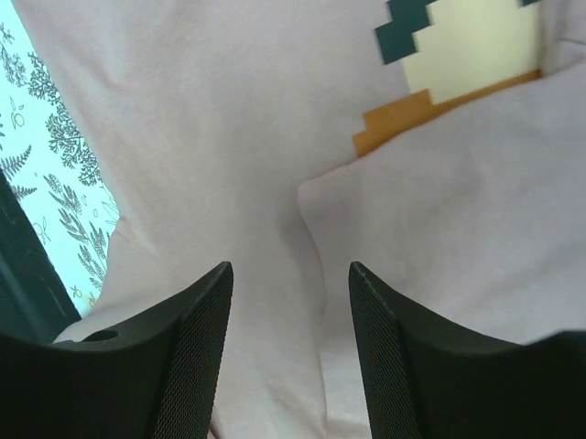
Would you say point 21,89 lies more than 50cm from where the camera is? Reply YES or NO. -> NO
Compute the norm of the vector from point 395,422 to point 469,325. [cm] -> 10.3cm
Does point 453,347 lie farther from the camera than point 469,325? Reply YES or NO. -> NO
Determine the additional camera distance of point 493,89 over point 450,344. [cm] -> 6.4cm
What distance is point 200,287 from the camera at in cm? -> 11.2cm
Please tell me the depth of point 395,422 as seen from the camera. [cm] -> 8.0cm
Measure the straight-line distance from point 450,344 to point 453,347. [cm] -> 0.3cm
